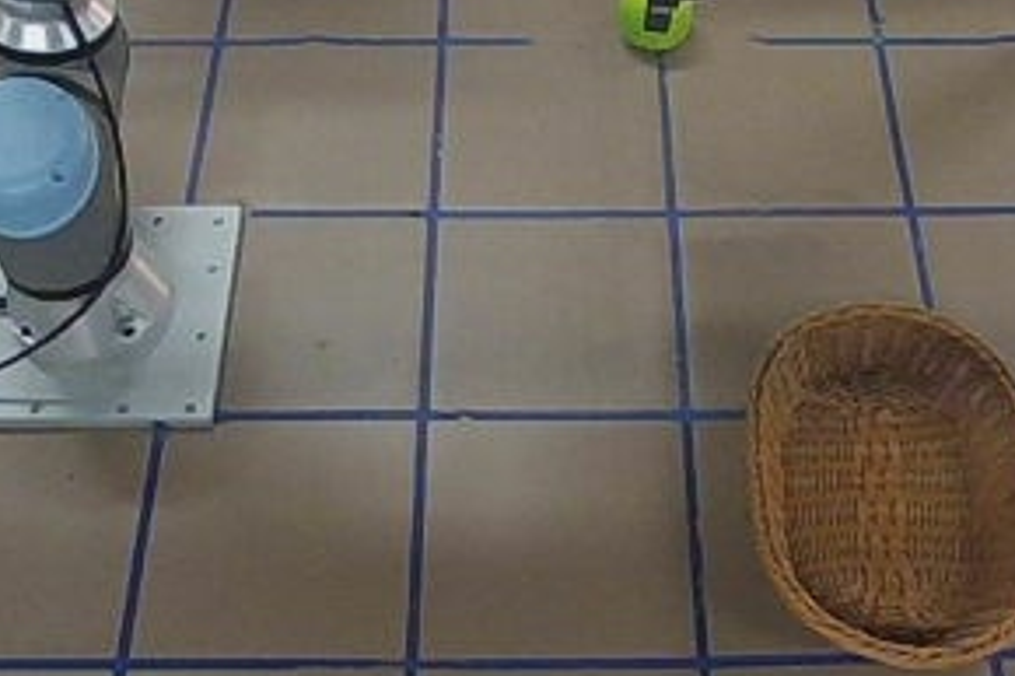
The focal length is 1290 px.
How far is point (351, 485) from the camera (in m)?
1.147
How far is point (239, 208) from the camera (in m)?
1.303
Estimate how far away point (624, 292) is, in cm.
125.5
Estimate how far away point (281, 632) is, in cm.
108.3
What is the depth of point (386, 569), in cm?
110.8
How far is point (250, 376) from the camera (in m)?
1.212
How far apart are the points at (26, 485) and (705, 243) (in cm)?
67.8
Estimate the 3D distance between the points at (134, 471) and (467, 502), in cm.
30.0
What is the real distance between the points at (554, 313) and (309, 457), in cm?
27.2
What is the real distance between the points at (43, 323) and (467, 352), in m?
0.379
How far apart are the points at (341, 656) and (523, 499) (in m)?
0.210
